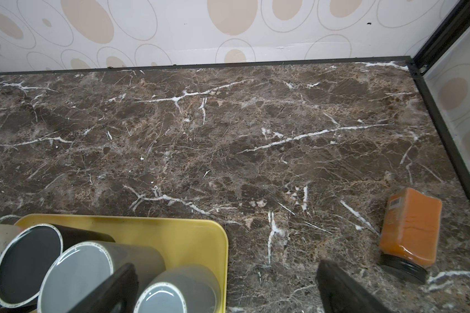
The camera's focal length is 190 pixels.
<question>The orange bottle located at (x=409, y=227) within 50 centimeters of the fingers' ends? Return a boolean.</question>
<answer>true</answer>
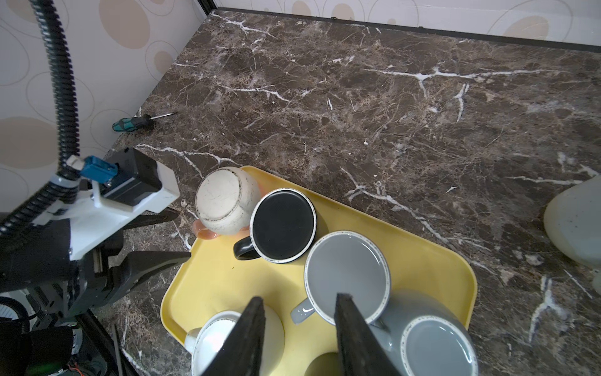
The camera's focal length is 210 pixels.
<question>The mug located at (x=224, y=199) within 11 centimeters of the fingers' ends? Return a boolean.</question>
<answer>false</answer>
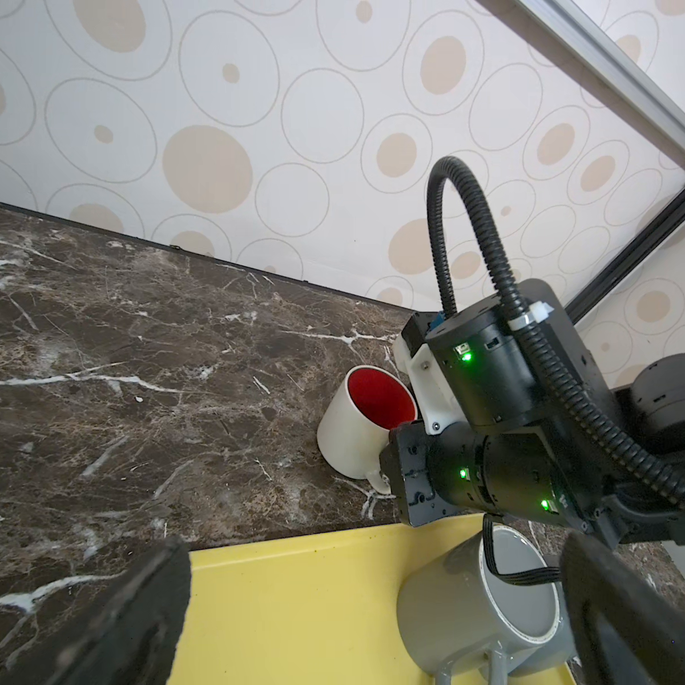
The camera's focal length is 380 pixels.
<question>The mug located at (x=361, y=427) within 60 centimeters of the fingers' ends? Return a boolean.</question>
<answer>true</answer>
